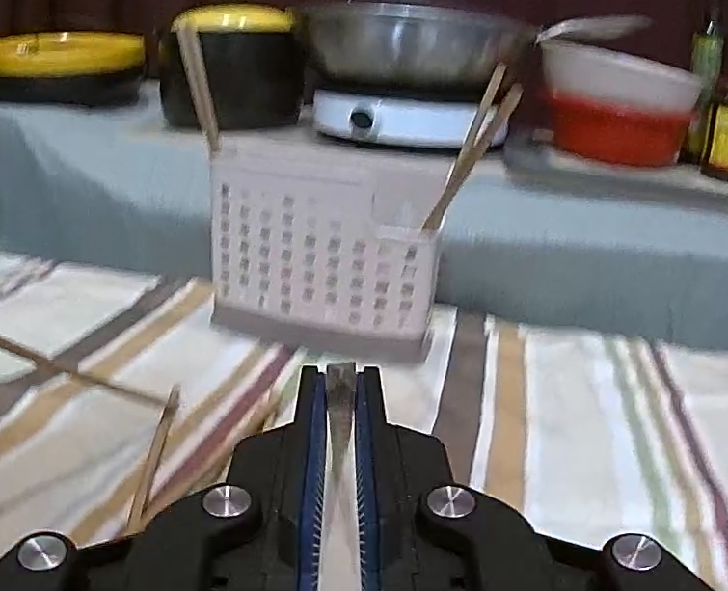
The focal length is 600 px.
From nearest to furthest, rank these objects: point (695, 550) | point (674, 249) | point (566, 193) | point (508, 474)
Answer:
point (695, 550) → point (508, 474) → point (674, 249) → point (566, 193)

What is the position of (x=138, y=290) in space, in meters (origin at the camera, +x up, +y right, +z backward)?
(0.002, -0.217, -0.544)

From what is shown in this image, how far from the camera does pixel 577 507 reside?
308 millimetres

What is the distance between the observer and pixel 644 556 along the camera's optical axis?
0.068m

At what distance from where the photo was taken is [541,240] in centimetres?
56.2

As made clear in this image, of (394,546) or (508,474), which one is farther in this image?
(508,474)

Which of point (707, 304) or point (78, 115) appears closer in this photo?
point (707, 304)

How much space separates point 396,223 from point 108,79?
2.018 ft

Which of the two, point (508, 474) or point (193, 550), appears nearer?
point (193, 550)

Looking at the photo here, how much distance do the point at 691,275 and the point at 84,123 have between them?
2.574 ft

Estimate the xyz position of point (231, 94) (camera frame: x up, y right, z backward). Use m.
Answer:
(0.264, -0.174, -0.736)

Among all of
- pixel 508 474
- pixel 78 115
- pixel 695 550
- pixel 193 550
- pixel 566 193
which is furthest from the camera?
pixel 78 115

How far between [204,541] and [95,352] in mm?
403

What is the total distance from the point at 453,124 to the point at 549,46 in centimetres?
15.8

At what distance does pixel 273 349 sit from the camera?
0.464 meters

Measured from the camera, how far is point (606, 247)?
0.548 meters

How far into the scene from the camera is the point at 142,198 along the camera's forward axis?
0.646 metres

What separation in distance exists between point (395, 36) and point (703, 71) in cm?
42.7

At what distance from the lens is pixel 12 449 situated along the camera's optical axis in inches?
12.00

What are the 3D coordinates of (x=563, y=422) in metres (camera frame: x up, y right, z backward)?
(-0.089, 0.137, -0.388)

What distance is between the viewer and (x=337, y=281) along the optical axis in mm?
448

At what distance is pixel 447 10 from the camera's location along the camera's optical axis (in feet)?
1.876

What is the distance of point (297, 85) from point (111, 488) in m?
0.642
